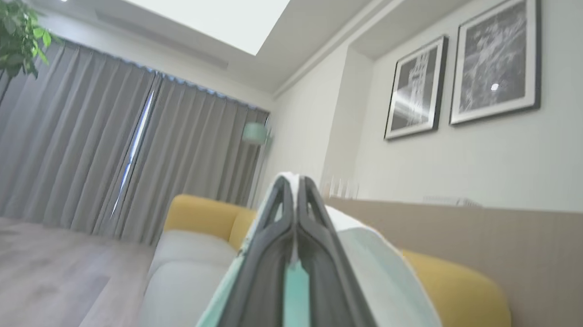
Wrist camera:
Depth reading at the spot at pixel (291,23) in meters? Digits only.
2.52
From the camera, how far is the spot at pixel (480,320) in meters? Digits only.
0.70
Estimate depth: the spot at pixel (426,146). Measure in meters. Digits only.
1.60
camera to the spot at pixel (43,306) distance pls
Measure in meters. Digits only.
1.30
